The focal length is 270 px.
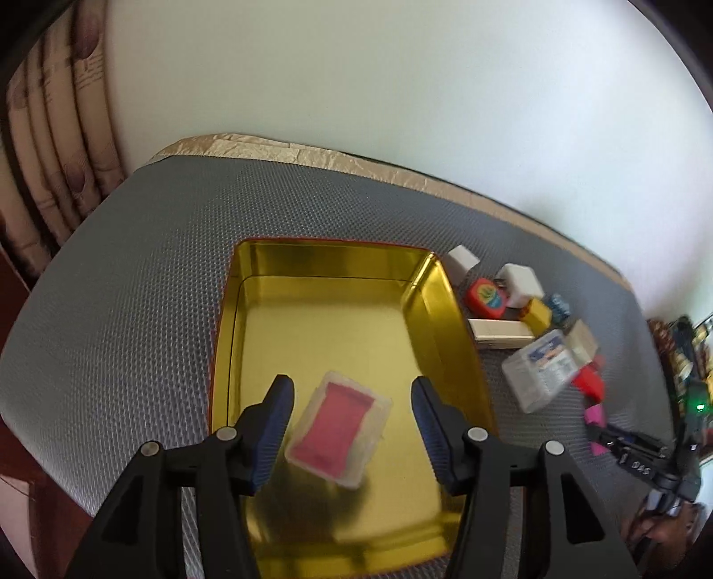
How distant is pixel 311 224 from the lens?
0.39 meters

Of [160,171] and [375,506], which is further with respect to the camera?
[160,171]

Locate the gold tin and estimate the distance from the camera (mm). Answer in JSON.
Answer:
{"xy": [339, 275], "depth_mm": 301}

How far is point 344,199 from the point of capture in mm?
438

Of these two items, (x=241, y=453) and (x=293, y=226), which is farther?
(x=293, y=226)

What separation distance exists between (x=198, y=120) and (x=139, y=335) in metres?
0.53

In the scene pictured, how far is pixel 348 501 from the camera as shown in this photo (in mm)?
184

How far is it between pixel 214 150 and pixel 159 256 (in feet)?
1.06

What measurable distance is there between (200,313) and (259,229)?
153 mm

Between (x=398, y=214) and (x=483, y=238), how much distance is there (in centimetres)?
16.8

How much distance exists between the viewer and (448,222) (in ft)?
1.51

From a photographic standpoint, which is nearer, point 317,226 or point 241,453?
point 241,453

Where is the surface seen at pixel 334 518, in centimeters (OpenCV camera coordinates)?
(-1.6, 17.7, 17.3)

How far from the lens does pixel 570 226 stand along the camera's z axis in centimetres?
53.2

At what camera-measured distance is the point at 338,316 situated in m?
0.28

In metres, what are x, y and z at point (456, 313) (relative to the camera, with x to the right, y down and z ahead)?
(0.098, 0.011, 0.249)

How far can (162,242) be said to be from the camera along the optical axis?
0.32 metres

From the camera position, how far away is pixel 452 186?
0.47 m
